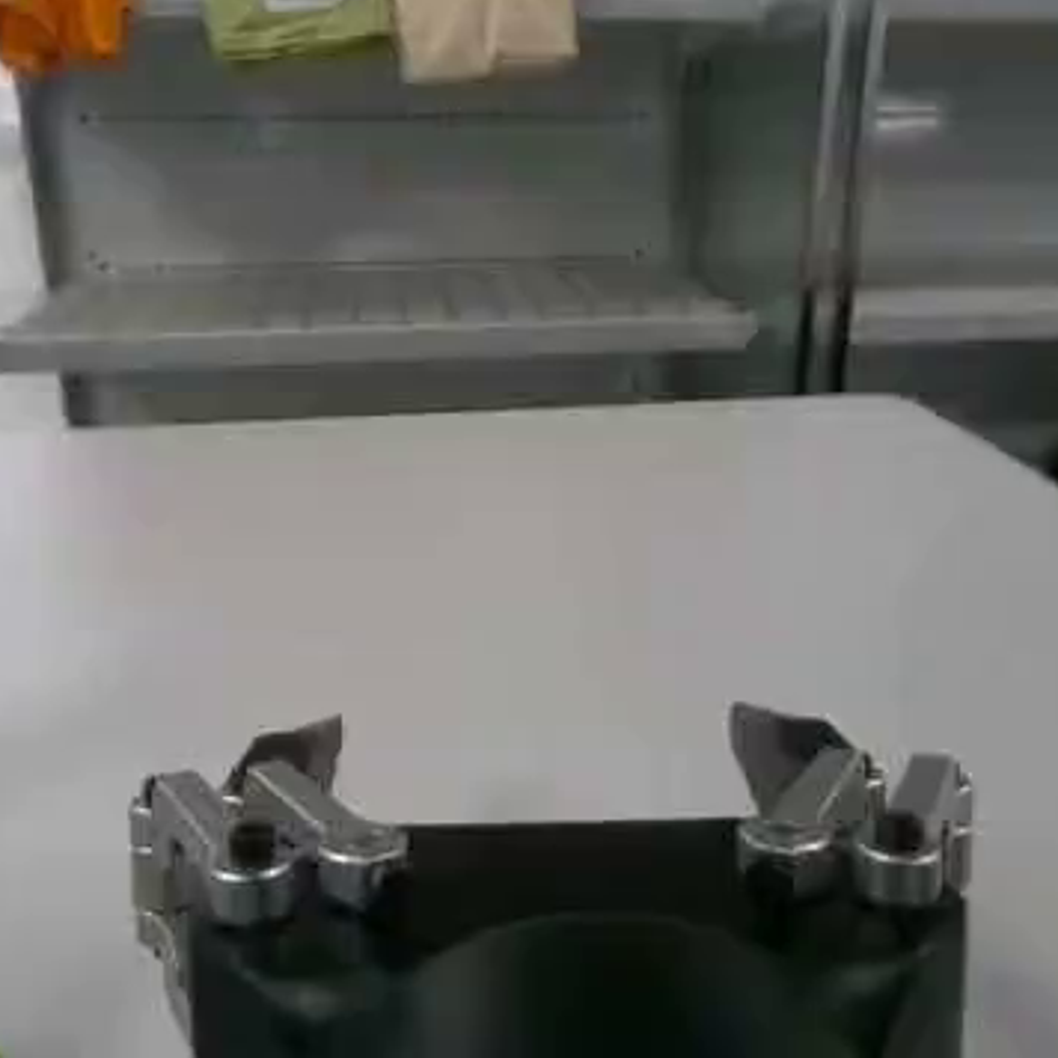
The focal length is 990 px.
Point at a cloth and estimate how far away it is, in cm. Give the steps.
Pixel: (485, 16)
Edges: (396, 23), (575, 23)
Apparent span = 575 - 396 = 179 px
Actual span ~ 18.8 cm
Distance from the camera = focal length * actual span / apparent span = 990 * 18.8 / 179 = 104.0 cm
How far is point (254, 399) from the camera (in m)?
1.512
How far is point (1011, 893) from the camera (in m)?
0.254
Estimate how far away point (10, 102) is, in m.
1.342
